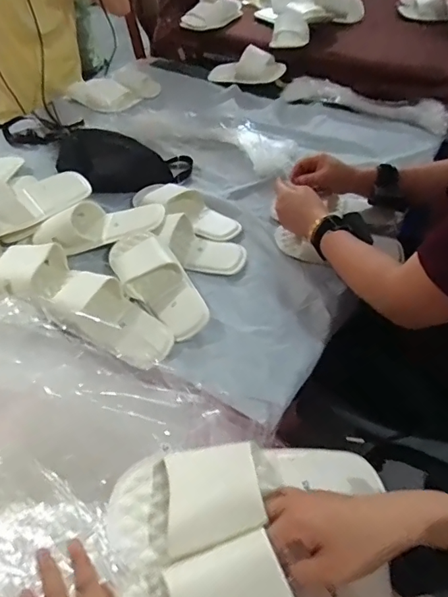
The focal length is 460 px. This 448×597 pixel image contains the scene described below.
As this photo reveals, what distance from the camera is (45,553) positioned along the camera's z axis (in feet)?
1.185

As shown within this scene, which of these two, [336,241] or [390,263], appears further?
[336,241]

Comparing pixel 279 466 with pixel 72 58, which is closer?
pixel 279 466

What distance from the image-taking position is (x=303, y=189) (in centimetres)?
76.2

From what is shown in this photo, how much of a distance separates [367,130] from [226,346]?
24.87 inches

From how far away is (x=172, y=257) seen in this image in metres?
0.747

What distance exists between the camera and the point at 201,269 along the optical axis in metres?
0.772

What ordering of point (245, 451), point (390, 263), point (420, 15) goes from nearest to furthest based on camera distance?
point (245, 451), point (390, 263), point (420, 15)

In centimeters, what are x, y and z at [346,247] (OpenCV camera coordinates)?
(17.7, -7.4, 66.5)

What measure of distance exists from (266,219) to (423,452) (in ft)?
1.568

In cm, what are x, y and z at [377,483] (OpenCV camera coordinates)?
(15.7, 18.9, 47.2)

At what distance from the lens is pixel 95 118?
1056mm

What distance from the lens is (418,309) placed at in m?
0.571

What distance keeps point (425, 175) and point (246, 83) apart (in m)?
0.614

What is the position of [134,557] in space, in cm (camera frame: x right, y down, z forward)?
(-7.6, 21.9, 39.0)

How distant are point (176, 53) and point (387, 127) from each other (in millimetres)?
650

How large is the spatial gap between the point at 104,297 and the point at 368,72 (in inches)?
36.77

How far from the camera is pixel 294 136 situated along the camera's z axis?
98.3cm

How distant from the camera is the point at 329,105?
106.7 centimetres

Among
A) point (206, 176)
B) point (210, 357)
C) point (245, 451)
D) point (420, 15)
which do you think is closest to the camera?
point (245, 451)

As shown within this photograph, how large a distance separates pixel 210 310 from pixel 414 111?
693 mm

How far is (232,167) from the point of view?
96.9 cm

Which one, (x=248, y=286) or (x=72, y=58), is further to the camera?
(x=72, y=58)
